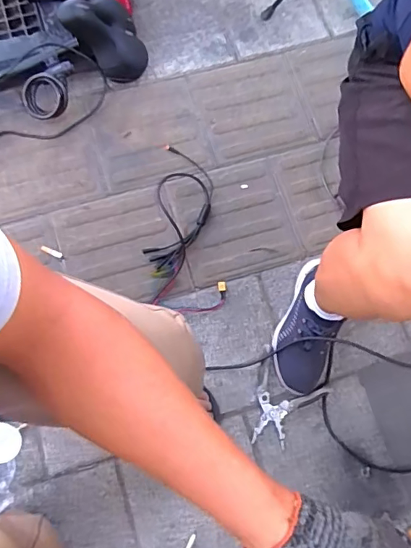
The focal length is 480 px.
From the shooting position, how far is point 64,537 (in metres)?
0.852

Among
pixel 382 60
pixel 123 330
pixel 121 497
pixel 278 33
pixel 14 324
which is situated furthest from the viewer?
pixel 278 33

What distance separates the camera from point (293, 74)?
110.5 cm

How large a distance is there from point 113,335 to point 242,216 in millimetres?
675

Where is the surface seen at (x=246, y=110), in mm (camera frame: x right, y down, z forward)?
(93, -381, 1074)

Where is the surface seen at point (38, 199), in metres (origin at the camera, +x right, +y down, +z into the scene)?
(-0.353, -0.160, 0.979)

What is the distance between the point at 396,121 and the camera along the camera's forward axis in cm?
57.6

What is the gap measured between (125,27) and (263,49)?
1.098ft

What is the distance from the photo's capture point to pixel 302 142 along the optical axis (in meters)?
1.074

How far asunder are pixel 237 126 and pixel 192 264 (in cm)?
34.2

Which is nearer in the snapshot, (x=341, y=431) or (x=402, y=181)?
(x=402, y=181)

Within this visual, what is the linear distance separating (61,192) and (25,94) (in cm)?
22.4

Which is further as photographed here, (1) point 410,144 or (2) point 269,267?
(2) point 269,267

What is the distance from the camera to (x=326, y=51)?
1115mm

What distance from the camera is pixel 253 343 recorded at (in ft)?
3.209

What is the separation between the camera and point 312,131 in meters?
1.078

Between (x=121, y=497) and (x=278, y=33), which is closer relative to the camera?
(x=121, y=497)

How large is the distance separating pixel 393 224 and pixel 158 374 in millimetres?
309

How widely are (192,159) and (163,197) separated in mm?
113

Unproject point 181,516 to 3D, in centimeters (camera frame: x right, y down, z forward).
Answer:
(-4.6, 43.0, 89.6)

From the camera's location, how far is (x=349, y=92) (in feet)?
2.106

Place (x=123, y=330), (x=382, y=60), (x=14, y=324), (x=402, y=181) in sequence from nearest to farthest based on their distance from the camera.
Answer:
(x=14, y=324), (x=123, y=330), (x=402, y=181), (x=382, y=60)

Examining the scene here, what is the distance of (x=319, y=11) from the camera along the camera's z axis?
114.1cm
